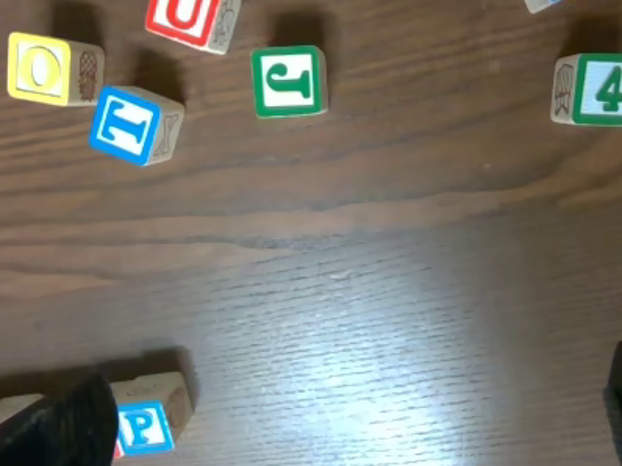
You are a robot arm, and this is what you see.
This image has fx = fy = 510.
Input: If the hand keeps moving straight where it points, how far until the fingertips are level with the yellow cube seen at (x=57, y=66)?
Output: roughly 16.7 cm
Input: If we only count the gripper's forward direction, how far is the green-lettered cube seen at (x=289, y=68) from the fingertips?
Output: roughly 15.9 cm
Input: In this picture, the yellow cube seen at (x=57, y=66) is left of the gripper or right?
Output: left
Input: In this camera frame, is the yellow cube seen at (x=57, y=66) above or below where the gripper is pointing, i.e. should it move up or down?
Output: up
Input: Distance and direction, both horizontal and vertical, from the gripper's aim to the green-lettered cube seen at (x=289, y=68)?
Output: 2.6 cm left and 3.6 cm up
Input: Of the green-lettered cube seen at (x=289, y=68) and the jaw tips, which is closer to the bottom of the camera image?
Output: the jaw tips
